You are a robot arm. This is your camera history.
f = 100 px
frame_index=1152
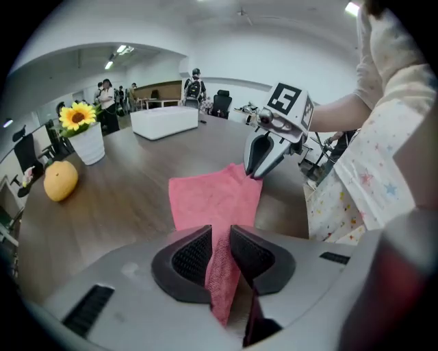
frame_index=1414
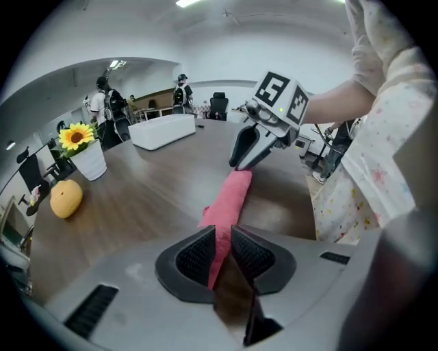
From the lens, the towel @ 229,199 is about 151mm away.
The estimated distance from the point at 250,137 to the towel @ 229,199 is 149mm.
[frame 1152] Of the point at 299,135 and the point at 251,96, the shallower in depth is the point at 299,135.
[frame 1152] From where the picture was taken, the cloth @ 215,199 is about 175mm away.
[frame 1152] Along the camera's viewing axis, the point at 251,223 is 149mm out.
